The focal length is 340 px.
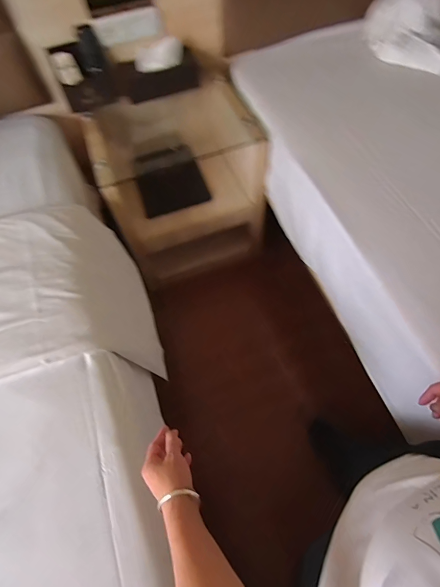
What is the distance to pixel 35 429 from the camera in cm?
60.4

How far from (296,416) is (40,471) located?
75.3 centimetres

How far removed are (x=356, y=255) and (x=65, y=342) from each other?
2.145 ft

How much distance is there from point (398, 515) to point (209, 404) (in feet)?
2.880

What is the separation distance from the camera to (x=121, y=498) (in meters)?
0.543

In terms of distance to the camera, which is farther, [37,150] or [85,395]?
[37,150]

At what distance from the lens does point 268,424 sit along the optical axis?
1072mm

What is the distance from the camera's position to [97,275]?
825mm

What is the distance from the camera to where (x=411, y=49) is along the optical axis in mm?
1113

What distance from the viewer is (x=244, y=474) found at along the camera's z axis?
0.987 m

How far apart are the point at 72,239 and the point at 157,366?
38.7 centimetres

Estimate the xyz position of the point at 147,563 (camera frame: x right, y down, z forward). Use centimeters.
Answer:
(-10.7, 40.0, 50.4)

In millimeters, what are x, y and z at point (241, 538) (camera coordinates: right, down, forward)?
(55, 630, 877)

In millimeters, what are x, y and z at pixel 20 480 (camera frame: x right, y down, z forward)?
(-331, 310, 566)

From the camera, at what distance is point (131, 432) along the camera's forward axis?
0.643m

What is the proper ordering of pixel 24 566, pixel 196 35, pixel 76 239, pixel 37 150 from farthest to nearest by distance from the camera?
pixel 196 35 > pixel 37 150 > pixel 76 239 > pixel 24 566

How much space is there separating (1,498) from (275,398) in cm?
77.5

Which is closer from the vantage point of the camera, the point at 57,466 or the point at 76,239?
the point at 57,466

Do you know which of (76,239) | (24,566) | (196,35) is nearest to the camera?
(24,566)

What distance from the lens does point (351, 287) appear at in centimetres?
81.7

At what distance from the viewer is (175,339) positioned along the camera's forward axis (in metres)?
1.131

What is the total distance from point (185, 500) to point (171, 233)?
3.353 ft
